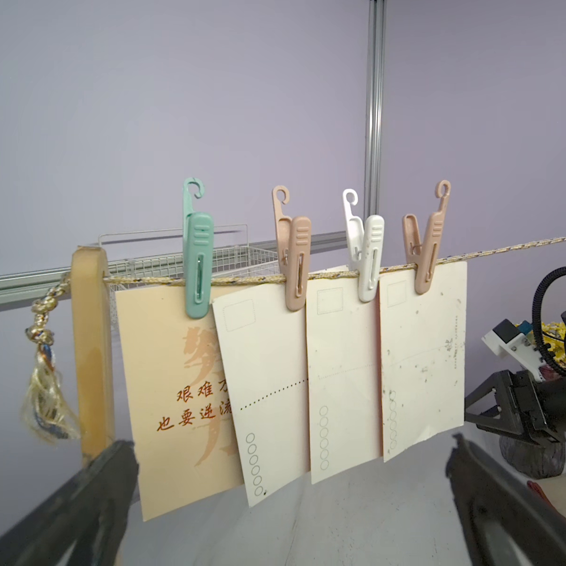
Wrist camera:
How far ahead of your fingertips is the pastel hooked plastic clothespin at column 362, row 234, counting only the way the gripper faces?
157 millimetres
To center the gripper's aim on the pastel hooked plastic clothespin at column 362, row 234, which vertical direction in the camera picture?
up
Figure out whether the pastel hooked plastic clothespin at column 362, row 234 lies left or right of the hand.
right
